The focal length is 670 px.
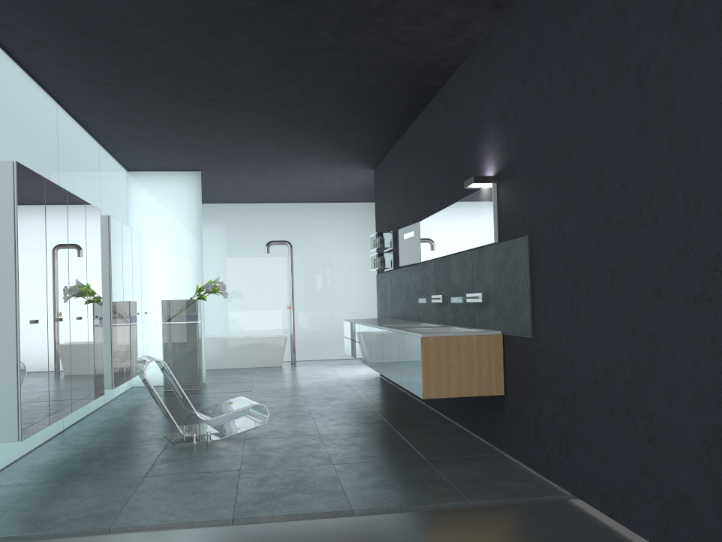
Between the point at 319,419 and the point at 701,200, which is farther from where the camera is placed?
the point at 319,419

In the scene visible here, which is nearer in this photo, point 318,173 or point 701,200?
point 701,200

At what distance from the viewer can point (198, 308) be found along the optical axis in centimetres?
1104

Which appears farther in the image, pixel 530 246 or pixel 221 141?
pixel 221 141

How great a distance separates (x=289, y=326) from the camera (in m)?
15.8

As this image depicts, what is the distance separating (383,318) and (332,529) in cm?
695

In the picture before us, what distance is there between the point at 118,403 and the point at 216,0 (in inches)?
251

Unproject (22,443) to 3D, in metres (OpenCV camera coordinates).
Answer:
(-3.22, 1.64, 6.27)

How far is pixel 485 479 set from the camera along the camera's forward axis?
5.04 metres

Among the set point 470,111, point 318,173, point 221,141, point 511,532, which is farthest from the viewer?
point 318,173

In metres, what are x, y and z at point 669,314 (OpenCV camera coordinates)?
(1.59, 0.23, 3.45)

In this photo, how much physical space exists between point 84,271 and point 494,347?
4.43m

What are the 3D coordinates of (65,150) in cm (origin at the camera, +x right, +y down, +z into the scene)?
(-355, -145, 801)

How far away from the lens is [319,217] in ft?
52.4

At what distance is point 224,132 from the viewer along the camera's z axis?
367 inches

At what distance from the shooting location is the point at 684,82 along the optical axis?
3298 mm

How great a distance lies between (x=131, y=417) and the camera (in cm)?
834

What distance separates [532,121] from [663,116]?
1.72m

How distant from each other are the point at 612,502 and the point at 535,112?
9.26ft

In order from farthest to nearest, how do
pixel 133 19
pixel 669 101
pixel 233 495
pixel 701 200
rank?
pixel 133 19 → pixel 233 495 → pixel 669 101 → pixel 701 200

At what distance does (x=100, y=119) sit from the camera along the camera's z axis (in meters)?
8.50

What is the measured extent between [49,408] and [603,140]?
16.5 ft

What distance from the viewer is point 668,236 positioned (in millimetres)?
3444
